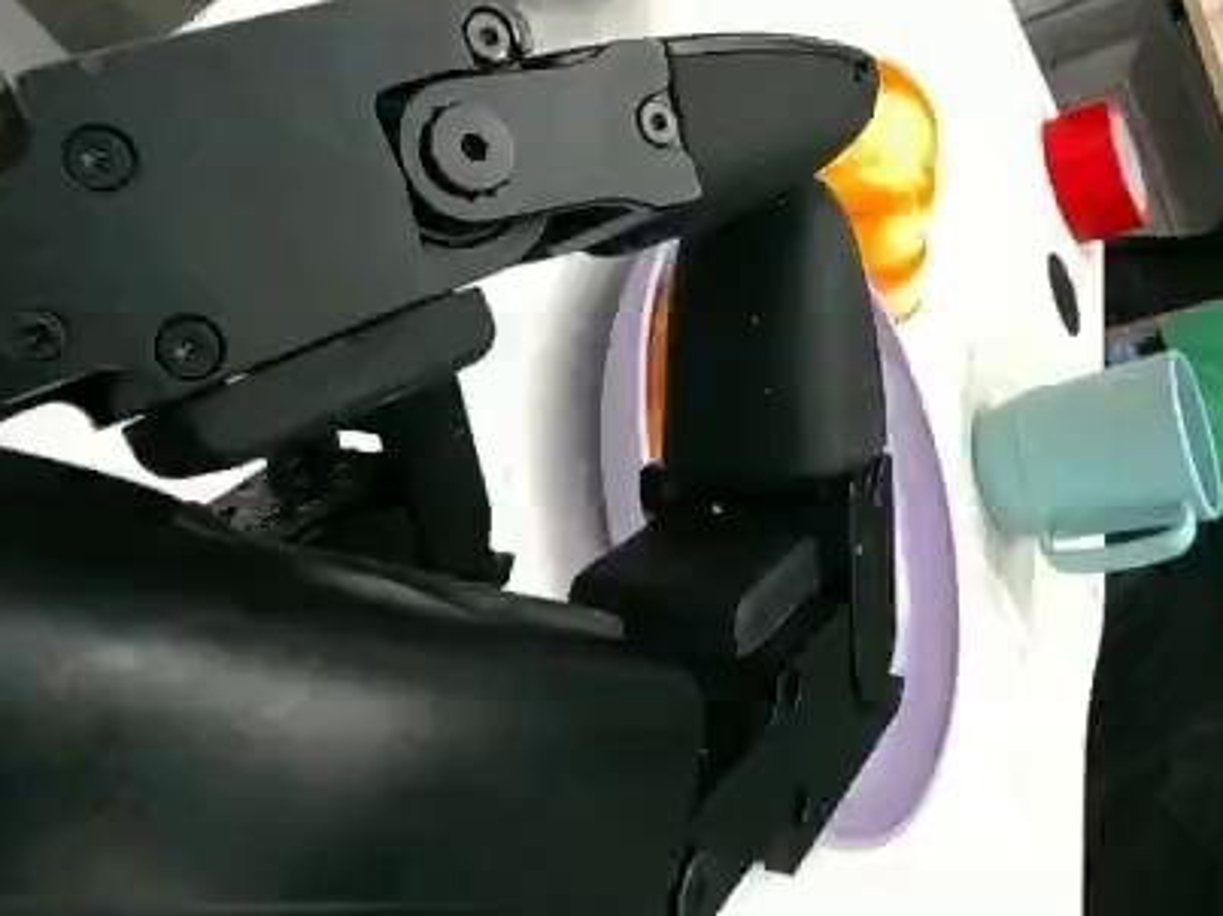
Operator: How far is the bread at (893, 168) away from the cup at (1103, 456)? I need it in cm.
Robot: ~17.4cm
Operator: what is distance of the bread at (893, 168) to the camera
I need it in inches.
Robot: ~17.5in
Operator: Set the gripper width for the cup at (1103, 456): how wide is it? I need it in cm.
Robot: ~11.4cm
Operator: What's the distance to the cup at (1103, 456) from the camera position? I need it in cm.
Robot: ~52.9cm
